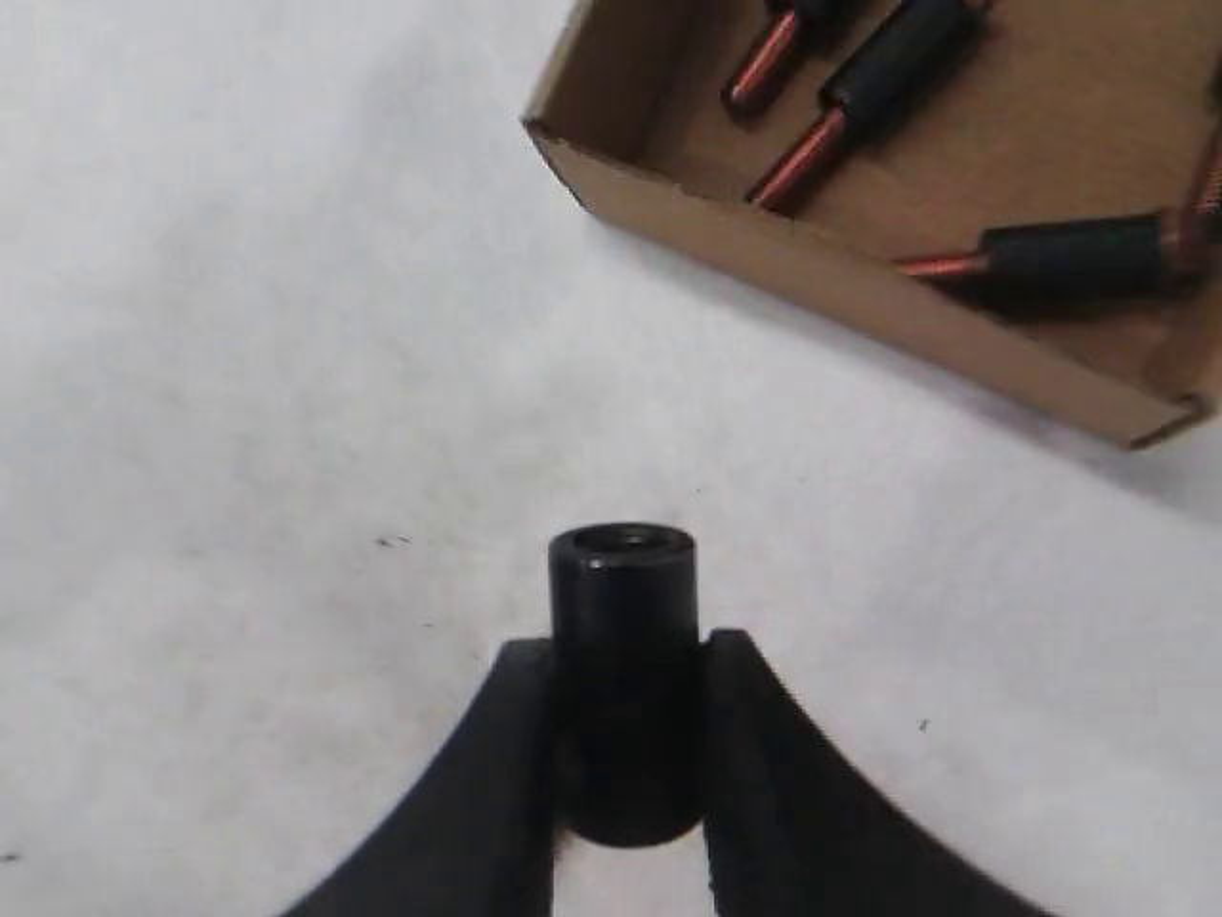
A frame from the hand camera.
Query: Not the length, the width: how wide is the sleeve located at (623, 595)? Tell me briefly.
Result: About 1.5 cm, judging by the image.
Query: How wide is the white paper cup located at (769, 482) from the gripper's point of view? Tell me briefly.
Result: No white paper cup in view, so I can't say.
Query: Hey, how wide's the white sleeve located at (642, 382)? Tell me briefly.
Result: I'd need a view that shows the white sleeve, and this one doesn't.
